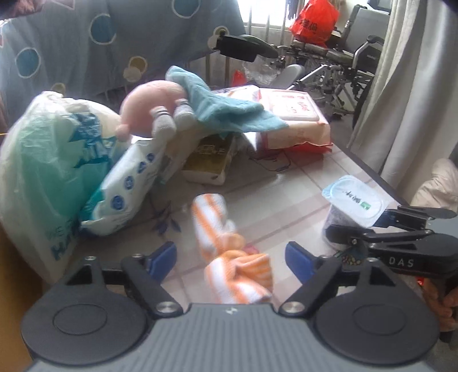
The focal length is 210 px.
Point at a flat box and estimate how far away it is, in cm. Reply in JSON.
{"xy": [209, 160], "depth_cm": 28.0}
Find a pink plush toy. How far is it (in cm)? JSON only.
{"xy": [148, 106], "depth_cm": 23.6}
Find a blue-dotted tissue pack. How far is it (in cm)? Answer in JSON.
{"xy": [128, 183], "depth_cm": 19.0}
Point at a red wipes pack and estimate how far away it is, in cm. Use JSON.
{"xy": [292, 114], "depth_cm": 34.0}
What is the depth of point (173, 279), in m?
0.21
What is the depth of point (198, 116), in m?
0.25
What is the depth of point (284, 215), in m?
0.27
